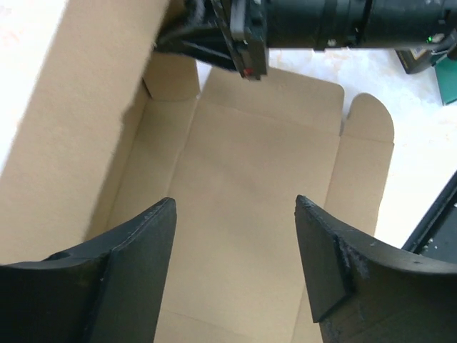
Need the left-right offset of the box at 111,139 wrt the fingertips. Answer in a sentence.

Seen from the wrist camera, the box at 111,139 is offset from the fingertips by 7.1 centimetres left.

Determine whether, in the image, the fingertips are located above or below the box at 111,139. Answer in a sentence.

In the image, the fingertips are below the box at 111,139.

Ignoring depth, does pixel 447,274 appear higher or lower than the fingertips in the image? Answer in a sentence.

Pixel 447,274 is lower in the image.

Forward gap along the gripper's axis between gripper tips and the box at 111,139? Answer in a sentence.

The axial distance from the jaws to the box at 111,139 is 3.6 centimetres.

